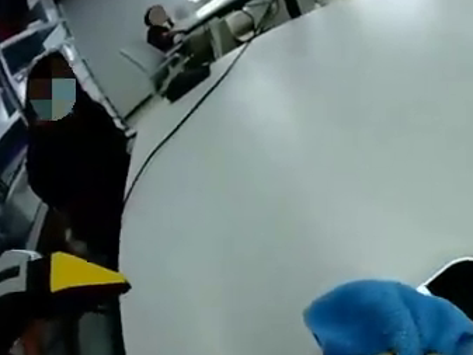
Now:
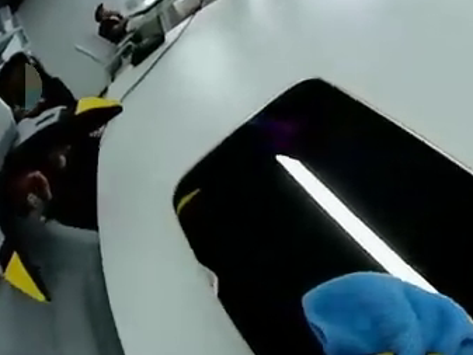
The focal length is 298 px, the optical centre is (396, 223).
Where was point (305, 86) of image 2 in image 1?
[463, 276]
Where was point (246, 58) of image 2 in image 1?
[333, 155]
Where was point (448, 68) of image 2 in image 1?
out of view
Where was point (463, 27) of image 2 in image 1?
out of view
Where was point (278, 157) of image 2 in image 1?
out of view
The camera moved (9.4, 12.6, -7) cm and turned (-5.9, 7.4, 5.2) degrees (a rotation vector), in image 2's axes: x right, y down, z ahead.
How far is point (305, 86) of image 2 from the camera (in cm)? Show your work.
In image 1: (463, 276)
Lens distortion: too large to triangulate
Estimated depth ≈ 22.5 cm
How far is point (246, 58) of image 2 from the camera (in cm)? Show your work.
In image 1: (333, 155)
Lens distortion: too large to triangulate
Estimated depth ≈ 27.8 cm
